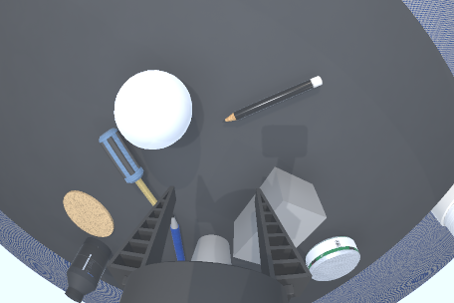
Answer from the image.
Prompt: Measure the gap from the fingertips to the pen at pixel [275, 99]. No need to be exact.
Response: 0.10 m

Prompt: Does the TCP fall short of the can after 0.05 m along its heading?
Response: no

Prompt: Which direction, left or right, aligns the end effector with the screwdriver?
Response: left

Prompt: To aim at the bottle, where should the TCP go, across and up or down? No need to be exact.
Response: 0.21 m to the left, 0.18 m down

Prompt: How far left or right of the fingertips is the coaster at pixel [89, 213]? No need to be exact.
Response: 0.20 m to the left

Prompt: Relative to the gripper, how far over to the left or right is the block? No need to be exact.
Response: 0.07 m to the right

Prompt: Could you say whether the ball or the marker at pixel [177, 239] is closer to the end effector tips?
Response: the ball

